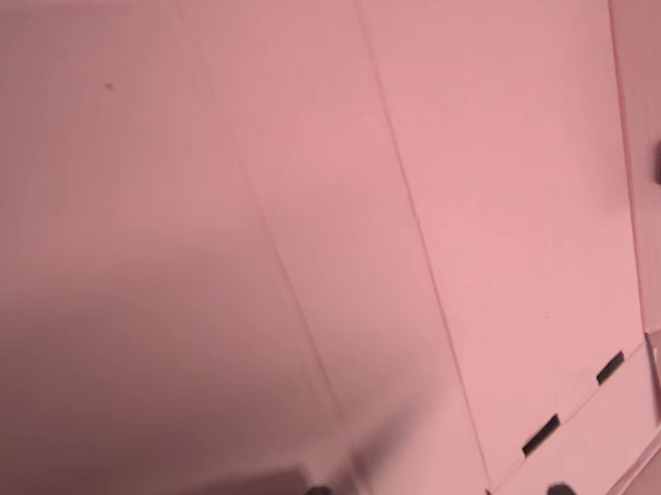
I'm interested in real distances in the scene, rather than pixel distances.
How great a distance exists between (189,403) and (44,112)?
50 mm

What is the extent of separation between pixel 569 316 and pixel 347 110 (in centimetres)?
10.7

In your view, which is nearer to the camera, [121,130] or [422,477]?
[121,130]

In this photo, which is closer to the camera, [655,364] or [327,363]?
[327,363]

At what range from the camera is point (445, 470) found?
120 millimetres

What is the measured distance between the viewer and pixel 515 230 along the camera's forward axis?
0.428ft

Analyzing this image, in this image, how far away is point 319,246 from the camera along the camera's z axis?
103 mm

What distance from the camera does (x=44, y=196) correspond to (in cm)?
8.0

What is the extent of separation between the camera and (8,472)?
0.076m

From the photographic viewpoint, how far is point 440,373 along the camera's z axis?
4.70 inches

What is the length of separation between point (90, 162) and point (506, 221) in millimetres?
104

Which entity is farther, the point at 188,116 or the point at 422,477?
the point at 422,477

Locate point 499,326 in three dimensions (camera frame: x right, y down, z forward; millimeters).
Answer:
(54, 24, 130)

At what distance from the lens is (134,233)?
0.281 feet

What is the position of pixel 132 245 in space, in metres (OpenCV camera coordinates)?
(-0.032, 0.000, 0.086)

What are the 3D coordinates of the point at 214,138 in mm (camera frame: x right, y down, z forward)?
(-21, -20, 93)

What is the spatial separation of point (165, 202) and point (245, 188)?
0.048 ft

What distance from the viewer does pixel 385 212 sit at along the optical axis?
11.1 cm

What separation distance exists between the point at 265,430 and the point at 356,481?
28 millimetres

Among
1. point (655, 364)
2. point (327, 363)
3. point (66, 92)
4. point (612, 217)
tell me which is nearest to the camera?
point (66, 92)

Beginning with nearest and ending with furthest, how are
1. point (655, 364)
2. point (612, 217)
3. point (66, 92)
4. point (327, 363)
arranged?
point (66, 92), point (327, 363), point (612, 217), point (655, 364)

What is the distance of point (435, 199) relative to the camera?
11.8 cm

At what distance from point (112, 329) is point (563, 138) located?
0.137 m
